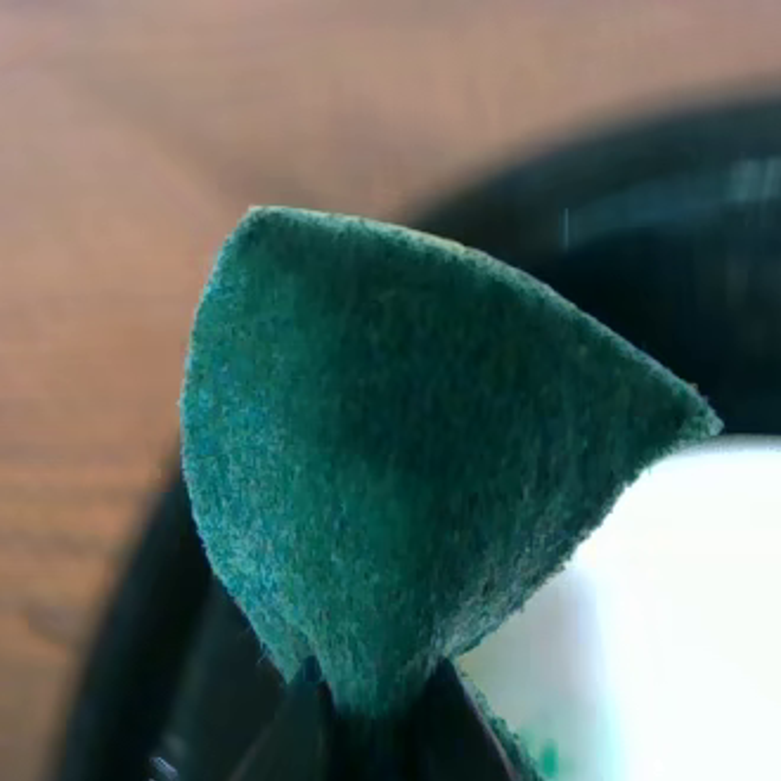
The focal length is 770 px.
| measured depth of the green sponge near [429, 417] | 8.4 cm. |
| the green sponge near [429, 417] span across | 5.1 cm. |
